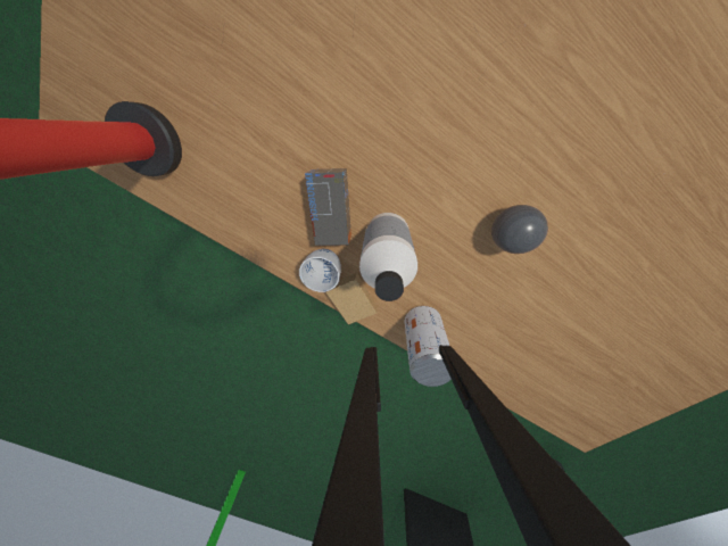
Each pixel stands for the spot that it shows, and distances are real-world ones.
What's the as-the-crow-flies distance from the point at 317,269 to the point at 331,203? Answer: 5.1 inches
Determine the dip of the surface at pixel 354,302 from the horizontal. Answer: 0 deg
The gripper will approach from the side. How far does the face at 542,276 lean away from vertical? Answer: 90 deg
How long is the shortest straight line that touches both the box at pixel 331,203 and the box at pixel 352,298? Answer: 2.7 inches
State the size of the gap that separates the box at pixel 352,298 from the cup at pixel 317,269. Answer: 0.6 inches
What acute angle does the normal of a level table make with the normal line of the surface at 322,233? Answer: 0 deg
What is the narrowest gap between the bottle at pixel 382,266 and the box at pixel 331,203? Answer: 0.9 inches
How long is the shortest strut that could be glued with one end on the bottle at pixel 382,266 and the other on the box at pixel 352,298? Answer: 2.0 inches
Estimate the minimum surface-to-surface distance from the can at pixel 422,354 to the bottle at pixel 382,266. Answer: 4.4 inches
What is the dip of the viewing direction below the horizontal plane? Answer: 61 deg
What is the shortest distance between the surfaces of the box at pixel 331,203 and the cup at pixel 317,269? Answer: 0.6 inches
